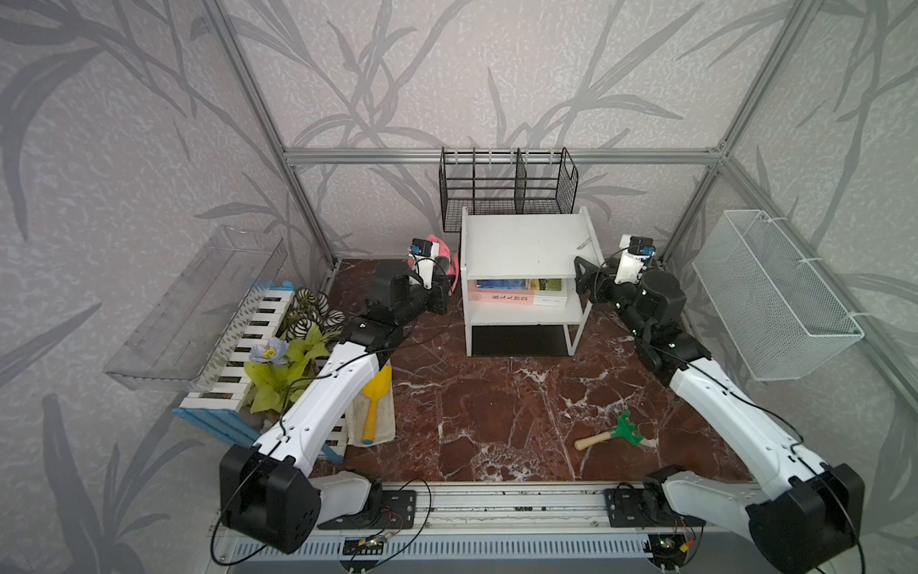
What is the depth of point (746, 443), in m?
0.449
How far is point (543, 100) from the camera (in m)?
0.875
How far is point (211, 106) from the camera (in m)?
0.741
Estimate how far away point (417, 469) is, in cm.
80.8
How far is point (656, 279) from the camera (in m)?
0.560
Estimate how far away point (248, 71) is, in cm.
80.3
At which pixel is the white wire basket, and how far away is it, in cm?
(769, 321), 80.4 cm
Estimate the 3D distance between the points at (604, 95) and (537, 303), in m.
0.542
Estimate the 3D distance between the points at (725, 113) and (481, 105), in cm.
61.9
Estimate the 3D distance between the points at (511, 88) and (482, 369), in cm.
72.2
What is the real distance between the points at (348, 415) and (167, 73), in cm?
75.7
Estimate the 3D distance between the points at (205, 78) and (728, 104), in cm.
119.6
